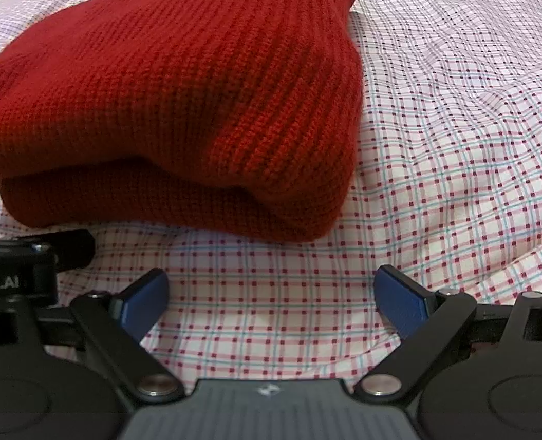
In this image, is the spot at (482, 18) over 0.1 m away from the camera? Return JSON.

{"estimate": true}

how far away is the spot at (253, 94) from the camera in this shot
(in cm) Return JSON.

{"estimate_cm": 10.4}

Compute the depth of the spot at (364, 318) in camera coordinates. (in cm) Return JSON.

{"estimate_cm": 14.2}

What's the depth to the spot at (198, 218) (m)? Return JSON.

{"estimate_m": 0.141}

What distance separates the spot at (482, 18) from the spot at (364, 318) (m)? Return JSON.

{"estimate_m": 0.290}

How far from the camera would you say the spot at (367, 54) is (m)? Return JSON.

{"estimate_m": 0.237}

